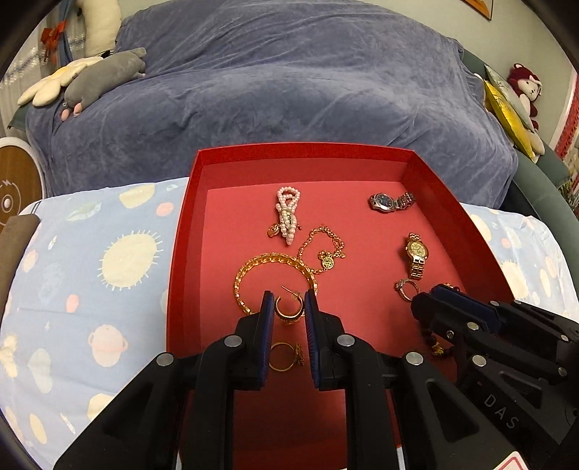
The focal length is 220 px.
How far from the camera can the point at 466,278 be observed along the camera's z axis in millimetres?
166

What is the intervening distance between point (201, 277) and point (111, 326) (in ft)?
0.292

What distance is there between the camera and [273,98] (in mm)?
514

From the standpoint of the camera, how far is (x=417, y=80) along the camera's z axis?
700mm

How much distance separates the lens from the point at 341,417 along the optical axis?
0.352 feet

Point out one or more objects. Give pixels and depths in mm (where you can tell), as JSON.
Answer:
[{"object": "red tray", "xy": [449, 213], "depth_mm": 183}, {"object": "gold hoop earring", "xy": [288, 310]}]

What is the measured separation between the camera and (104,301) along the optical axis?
0.134m

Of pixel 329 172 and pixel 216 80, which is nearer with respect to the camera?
pixel 329 172

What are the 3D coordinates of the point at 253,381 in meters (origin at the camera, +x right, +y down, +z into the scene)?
(-0.013, 0.048, 0.066)

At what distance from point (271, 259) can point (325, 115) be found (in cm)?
53.1

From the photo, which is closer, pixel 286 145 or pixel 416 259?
pixel 416 259

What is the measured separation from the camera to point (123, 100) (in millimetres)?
466

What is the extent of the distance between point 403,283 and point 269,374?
0.413 feet

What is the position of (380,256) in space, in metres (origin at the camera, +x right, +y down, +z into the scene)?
(0.079, 0.012, 0.187)

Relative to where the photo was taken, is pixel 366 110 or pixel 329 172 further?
pixel 366 110

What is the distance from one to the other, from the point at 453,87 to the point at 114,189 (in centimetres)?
137.0

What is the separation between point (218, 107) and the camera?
0.510 metres

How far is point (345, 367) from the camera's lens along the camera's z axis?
0.068 meters
